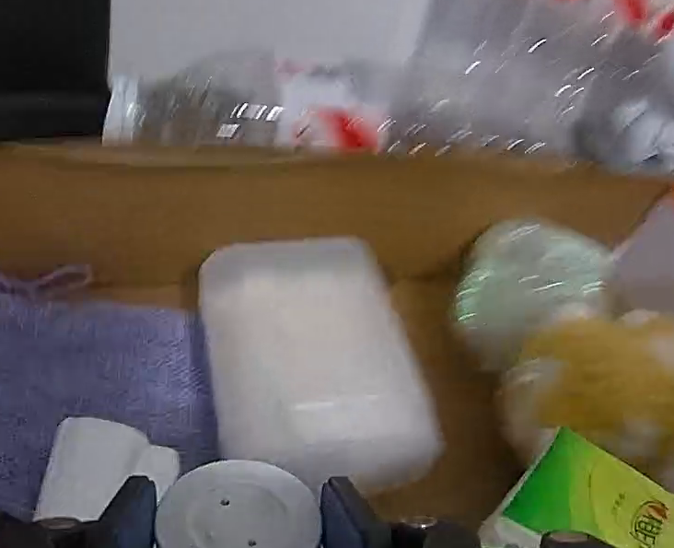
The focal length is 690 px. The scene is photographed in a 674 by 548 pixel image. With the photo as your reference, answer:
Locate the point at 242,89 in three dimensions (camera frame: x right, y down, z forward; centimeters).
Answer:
(-3.8, -7.8, 28.2)

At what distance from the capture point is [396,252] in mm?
287

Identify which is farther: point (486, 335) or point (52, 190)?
point (486, 335)

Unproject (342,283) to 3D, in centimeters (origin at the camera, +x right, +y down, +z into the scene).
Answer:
(0.2, 0.3, 23.9)

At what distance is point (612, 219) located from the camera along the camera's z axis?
1.014 feet

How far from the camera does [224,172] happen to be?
9.10 inches

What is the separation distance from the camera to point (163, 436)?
0.709ft

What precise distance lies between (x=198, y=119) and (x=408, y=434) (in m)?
0.154

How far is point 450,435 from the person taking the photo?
25.7 cm

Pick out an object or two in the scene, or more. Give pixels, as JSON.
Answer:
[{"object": "disc", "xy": [238, 539]}]

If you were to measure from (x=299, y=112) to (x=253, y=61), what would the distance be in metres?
0.041

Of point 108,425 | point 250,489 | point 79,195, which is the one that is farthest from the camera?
point 79,195

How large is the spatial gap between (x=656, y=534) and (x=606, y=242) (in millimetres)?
191

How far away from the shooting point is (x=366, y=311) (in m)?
0.235

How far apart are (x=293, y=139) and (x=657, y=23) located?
0.219 metres

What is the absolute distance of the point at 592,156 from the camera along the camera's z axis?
43.6 cm

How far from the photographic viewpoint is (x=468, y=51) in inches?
14.08

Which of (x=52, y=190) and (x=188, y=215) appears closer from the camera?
(x=52, y=190)
